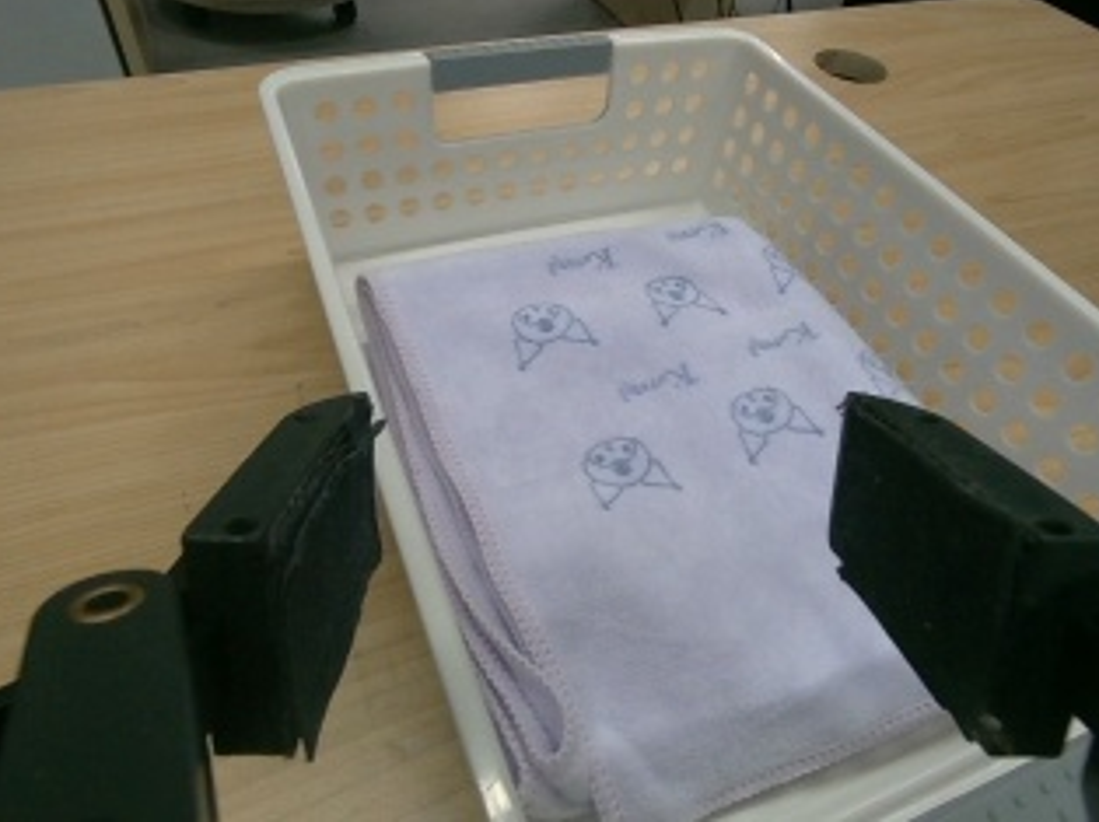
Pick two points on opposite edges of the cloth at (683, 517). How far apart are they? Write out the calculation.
True size ≈ 19.2 cm
Endpoints: (584, 236), (777, 780)
Apparent size = √((777 - 584)² + (780 - 236)²) = 577 px
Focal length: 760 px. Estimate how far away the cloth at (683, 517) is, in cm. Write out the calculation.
Distance = focal length × true size / apparent size = 760 × 19.2 / 577 = 25.3 cm
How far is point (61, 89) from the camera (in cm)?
41.7
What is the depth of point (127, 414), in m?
0.274
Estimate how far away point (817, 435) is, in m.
0.246
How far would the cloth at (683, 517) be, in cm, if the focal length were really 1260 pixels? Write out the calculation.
Distance = focal length × true size / apparent size = 1260 × 19.2 / 577 = 41.9 cm
